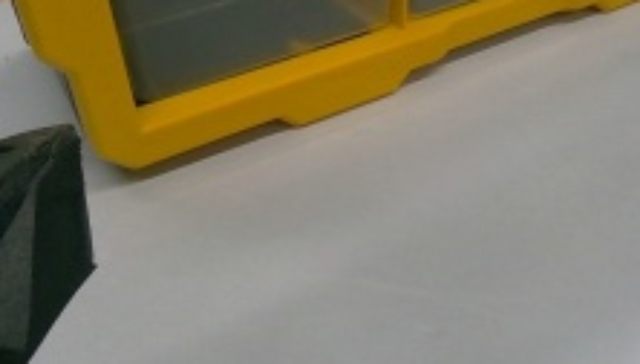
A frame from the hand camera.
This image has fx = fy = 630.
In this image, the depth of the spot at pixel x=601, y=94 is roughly 0.27 m.
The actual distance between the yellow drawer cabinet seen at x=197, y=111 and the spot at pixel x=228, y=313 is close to 0.08 m.
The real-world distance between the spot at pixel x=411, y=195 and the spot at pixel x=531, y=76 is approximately 0.10 m.
